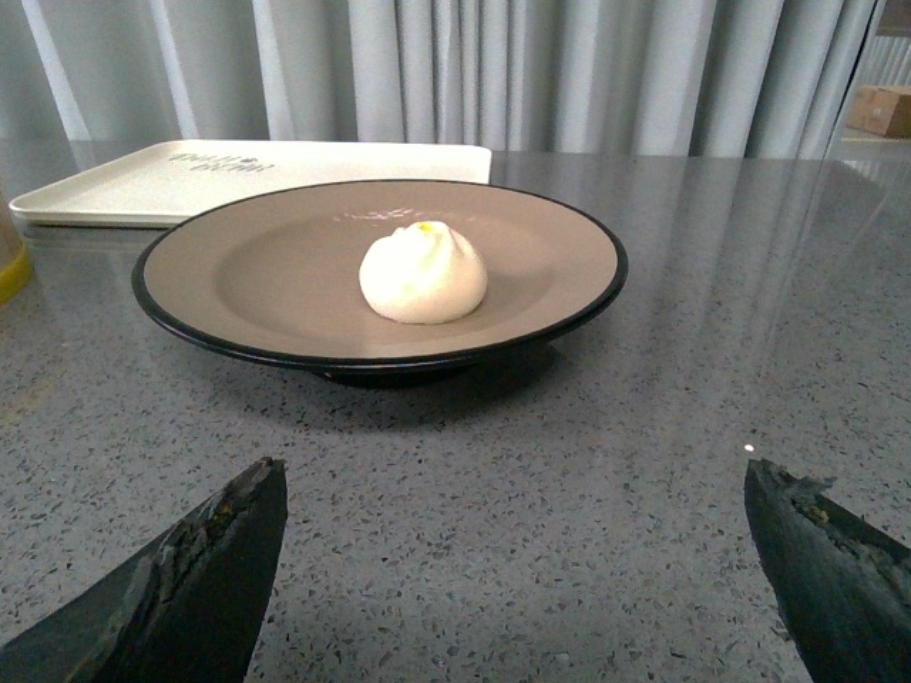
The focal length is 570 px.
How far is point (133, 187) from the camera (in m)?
0.52
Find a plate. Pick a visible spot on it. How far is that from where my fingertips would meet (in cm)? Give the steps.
Where the fingertips would meet: at (500, 475), depth: about 10.0 cm
Plate: at (255, 279), depth: about 28.0 cm
Forward = object depth - fingertip depth = 28.0 - 10.0 = 18.0 cm
Right of the fingertips: about -10.7 cm
Down from the fingertips: about -5.7 cm
Straight-line distance = sqrt(forward^2 + right^2 + down^2) = sqrt(18.0^2 + (-10.7)^2 + (-5.7)^2) = 21.7 cm
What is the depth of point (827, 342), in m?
0.29
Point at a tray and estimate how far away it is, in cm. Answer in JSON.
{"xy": [143, 191], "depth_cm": 51.1}
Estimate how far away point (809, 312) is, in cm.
32.3
